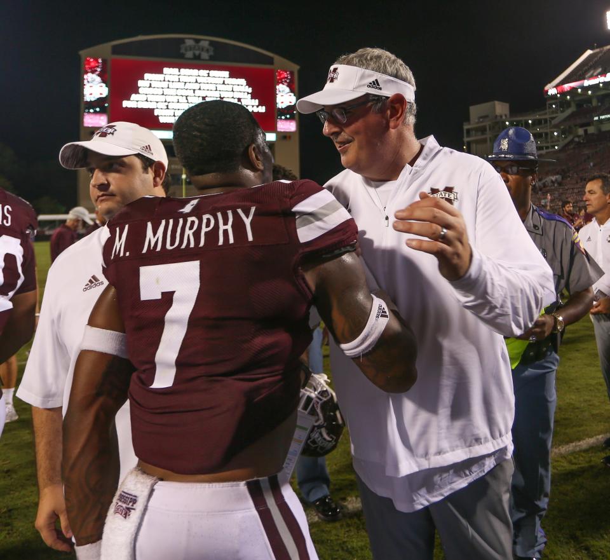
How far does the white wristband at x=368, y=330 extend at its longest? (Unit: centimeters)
12.9

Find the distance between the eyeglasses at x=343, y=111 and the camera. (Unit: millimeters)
2000

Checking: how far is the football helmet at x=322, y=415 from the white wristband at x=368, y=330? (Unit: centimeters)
29.7

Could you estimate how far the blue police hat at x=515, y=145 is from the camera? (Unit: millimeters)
3002

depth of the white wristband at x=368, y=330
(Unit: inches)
65.5

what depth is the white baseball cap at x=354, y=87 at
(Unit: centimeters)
197.3

